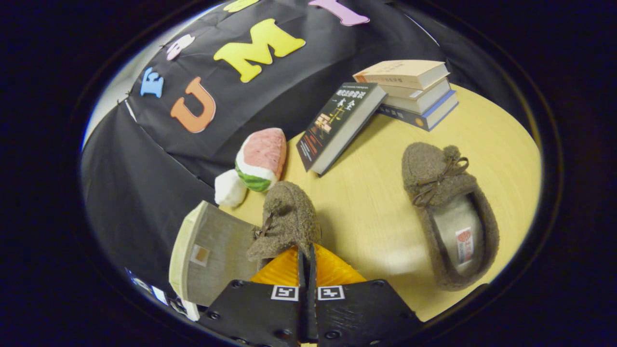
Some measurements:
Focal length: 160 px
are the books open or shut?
shut
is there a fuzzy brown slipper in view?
yes, there is
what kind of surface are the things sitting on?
a light wooden tabletop
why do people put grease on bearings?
it cuts down friction and wear so the parts turn smoothly.
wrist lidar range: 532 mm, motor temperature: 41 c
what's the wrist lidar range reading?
532 mm
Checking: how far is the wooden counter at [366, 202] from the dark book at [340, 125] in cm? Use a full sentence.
The distance from the wooden counter at [366, 202] to the dark book at [340, 125] is 19 centimeters.
